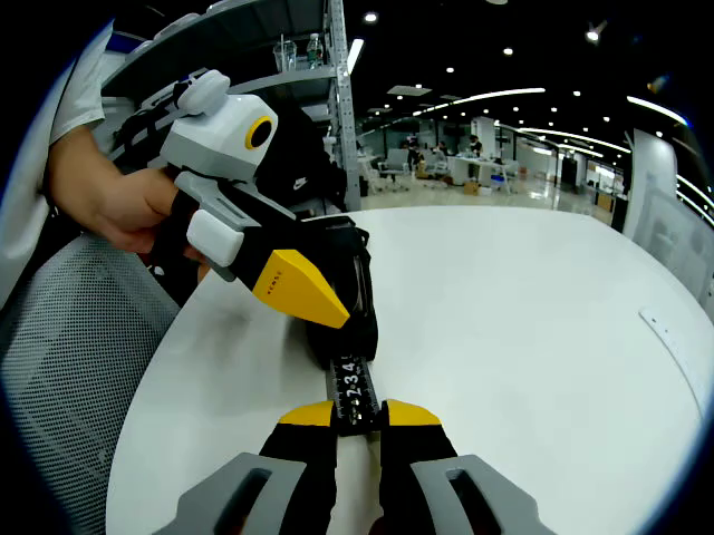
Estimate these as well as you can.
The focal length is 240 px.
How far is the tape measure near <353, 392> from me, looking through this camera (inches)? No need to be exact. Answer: 5 inches
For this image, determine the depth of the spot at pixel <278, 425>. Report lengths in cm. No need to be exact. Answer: 7 centimeters
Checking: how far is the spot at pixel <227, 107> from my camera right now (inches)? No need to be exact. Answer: 4 inches
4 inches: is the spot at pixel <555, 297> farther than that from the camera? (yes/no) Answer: Yes
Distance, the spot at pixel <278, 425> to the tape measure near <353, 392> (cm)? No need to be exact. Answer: 5 centimeters
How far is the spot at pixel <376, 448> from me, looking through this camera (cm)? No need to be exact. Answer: 11 centimeters
